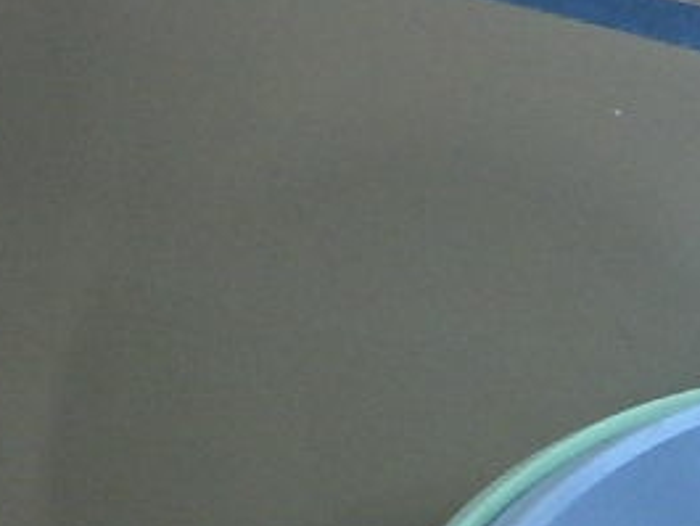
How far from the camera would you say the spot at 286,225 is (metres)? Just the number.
0.259
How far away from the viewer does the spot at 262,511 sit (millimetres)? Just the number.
255
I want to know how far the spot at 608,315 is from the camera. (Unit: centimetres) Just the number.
26.6
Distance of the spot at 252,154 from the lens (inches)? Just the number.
10.2
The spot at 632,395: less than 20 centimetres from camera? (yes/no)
No.
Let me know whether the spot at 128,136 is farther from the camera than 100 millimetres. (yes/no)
Yes.
